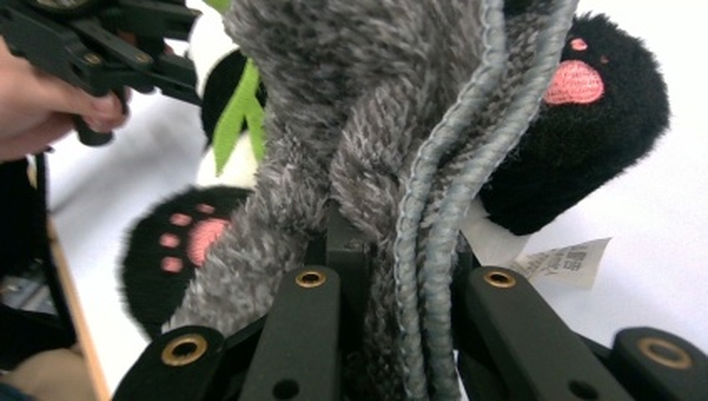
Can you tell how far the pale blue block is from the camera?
not visible

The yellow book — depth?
not in view

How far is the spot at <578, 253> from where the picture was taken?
6.4 inches

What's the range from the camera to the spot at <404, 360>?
2.9 inches

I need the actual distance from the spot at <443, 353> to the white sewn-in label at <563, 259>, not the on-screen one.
4.8 inches

